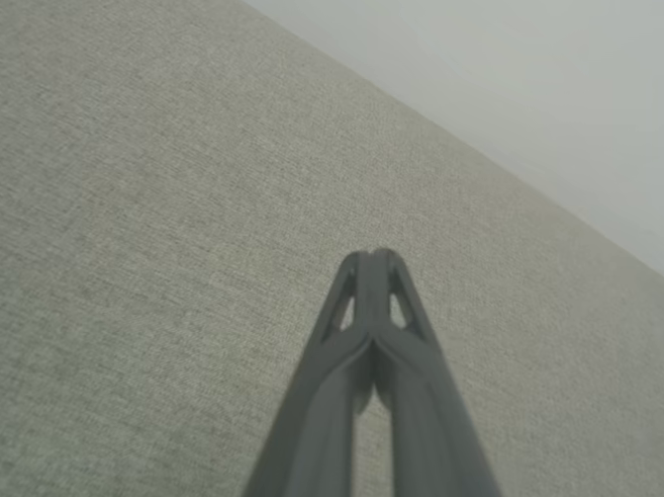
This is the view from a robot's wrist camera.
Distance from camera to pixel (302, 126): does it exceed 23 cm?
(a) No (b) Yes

(b) Yes

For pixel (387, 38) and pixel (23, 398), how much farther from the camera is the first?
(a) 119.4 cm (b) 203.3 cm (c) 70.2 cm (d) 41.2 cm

(d) 41.2 cm

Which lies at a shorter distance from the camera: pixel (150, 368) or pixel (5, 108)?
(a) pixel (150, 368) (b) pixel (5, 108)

(a) pixel (150, 368)

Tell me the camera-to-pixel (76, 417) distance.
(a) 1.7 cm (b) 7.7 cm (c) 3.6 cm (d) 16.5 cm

(d) 16.5 cm

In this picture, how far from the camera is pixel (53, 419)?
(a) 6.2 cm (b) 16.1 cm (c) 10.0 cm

(b) 16.1 cm

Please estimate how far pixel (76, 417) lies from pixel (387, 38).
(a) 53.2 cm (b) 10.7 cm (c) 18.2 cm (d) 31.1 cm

(a) 53.2 cm

